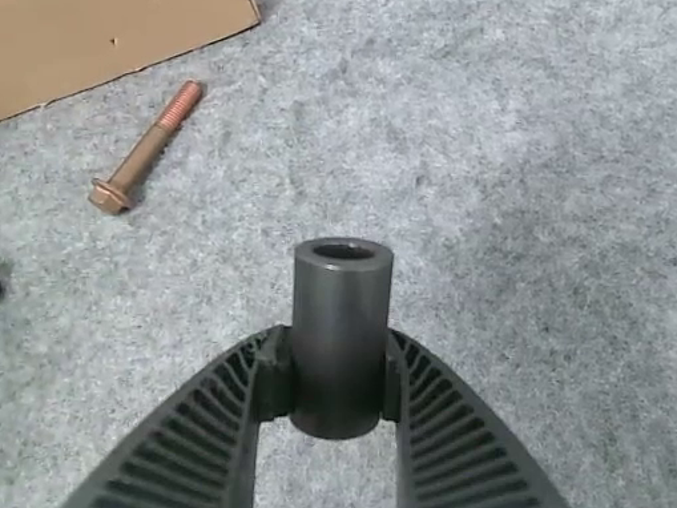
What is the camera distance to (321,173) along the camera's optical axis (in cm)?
27.3

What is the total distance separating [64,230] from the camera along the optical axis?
0.288 metres

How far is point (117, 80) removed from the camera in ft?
1.027

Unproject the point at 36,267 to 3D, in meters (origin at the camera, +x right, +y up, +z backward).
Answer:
(-0.138, -0.006, -0.283)

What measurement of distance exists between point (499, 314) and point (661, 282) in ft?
0.211

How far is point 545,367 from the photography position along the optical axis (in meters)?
0.228

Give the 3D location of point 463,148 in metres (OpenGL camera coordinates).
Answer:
(0.056, 0.047, -0.265)

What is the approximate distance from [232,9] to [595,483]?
0.259m

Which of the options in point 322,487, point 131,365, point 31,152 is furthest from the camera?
point 31,152

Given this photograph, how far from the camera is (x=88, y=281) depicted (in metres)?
0.276

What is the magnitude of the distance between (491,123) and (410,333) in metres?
0.102

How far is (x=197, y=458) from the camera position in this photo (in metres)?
0.092

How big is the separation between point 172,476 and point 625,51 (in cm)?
26.7

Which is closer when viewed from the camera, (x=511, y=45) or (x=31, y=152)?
(x=511, y=45)

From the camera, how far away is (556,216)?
24.7cm

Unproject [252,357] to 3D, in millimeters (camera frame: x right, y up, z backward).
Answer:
(-17, -20, -120)

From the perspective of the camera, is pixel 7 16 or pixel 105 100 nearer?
pixel 7 16

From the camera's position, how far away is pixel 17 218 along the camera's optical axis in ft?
0.966

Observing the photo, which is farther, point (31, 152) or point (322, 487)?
point (31, 152)

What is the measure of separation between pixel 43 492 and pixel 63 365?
0.167 ft

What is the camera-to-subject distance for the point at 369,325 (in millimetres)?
118

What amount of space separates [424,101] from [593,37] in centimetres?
8.3

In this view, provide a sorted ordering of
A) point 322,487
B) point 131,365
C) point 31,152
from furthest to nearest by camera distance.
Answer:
point 31,152
point 131,365
point 322,487
